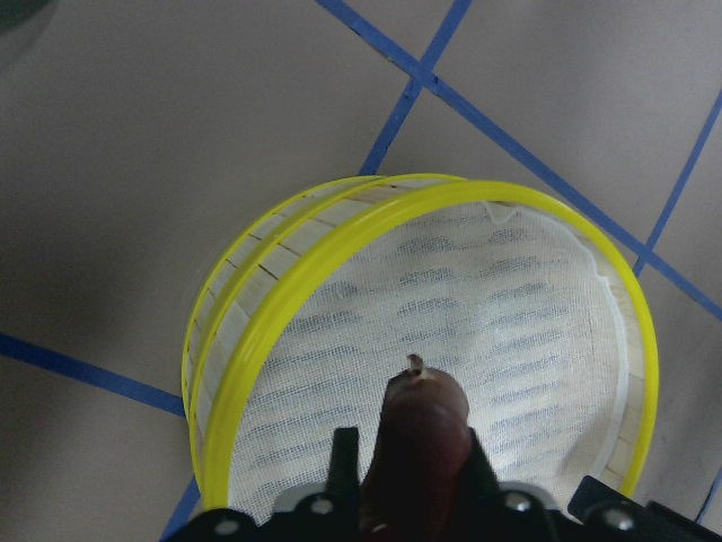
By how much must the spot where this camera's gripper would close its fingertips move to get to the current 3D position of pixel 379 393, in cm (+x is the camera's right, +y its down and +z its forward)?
(-0.6, -0.2, 7.8)

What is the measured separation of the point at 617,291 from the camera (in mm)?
253

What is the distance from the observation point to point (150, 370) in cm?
28.1

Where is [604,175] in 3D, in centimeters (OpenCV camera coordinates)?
(17.6, -7.0, 38.6)

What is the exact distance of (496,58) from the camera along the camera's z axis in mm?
333

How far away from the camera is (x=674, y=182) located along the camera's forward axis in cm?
41.6

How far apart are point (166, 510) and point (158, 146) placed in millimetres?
203

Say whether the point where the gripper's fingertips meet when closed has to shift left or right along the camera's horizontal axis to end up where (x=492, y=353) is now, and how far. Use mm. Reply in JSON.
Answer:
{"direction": "right", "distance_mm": 51}

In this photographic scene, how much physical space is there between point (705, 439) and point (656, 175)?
0.876 ft

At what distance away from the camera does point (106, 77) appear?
250 mm

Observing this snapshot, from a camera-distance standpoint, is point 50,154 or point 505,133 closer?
point 50,154

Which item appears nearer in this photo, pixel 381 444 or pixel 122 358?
pixel 381 444

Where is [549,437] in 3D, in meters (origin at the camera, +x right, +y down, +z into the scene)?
(0.100, 0.091, 0.283)

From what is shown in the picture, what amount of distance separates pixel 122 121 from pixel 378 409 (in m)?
0.186

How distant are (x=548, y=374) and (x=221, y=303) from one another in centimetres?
17.1

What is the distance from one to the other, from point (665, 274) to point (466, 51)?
0.836 feet

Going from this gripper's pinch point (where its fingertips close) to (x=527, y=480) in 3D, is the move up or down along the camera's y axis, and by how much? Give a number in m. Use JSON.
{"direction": "down", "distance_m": 0.055}

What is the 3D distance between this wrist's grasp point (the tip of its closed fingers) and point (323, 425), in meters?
0.076

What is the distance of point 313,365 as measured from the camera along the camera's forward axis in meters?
0.221

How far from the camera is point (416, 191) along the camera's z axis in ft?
0.666

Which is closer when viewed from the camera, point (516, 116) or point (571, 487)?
point (571, 487)

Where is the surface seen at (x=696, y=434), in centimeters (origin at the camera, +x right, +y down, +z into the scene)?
(30.8, 15.3, 48.4)

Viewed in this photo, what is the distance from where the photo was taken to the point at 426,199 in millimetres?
202

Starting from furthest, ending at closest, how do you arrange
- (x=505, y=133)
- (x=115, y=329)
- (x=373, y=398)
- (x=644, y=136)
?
(x=644, y=136) → (x=505, y=133) → (x=115, y=329) → (x=373, y=398)

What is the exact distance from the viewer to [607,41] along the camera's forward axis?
1.198ft

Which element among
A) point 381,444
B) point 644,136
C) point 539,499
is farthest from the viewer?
point 644,136

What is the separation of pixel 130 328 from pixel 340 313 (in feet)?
0.409
